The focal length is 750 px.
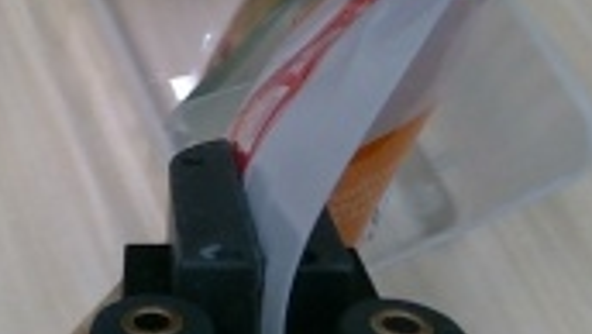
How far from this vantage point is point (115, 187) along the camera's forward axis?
0.333 meters

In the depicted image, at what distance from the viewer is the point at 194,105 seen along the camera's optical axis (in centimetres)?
29.4

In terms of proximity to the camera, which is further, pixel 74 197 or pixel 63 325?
pixel 74 197

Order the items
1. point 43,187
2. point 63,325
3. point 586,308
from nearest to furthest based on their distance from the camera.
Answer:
1. point 63,325
2. point 43,187
3. point 586,308

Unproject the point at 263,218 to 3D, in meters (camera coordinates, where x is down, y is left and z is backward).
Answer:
(0.006, 0.004, -0.089)

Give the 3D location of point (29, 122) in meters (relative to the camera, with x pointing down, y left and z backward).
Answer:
(-0.021, 0.125, -0.335)

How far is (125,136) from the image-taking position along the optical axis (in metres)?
0.345

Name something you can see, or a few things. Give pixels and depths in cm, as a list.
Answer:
- bin (528, 101): 32.5 cm

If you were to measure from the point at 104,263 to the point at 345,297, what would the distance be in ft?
0.832

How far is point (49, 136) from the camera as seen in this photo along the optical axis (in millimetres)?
335

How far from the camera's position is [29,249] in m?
0.311

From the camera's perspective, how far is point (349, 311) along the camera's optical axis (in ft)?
0.251

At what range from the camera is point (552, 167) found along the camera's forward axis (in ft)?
1.051

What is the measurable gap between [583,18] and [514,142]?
0.152 m

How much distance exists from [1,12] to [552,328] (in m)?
0.301

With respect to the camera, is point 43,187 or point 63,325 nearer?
point 63,325

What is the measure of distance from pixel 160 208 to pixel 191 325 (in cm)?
27.0

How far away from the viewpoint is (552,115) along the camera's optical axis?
317 millimetres
